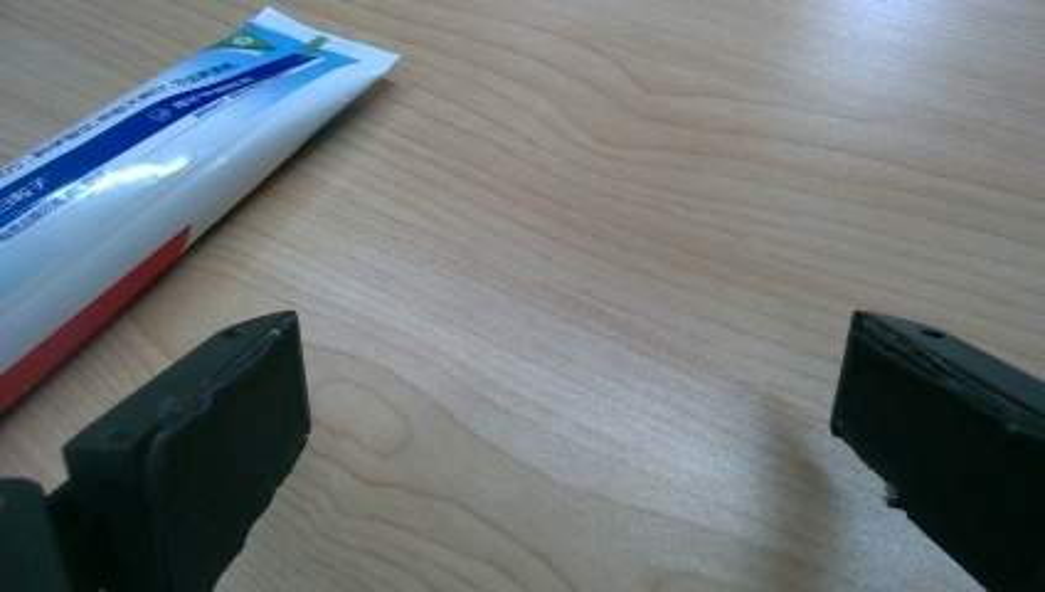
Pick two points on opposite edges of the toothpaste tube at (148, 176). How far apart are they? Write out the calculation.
True span ≈ 3.8 cm
Opposite edges: (94, 115), (199, 233)
Span in pixels = √((199 − 94)² + (233 − 115)²) = 158 px
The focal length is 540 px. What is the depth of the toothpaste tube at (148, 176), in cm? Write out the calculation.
Depth = focal length × true span / span in pixels = 540 × 3.8 / 158 = 13.0 cm
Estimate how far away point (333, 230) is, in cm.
14.2
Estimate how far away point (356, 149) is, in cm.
15.7
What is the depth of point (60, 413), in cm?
12.2
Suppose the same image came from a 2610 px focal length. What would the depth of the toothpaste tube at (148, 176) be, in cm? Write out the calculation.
Depth = focal length × true span / span in pixels = 2610 × 3.8 / 158 = 62.8 cm
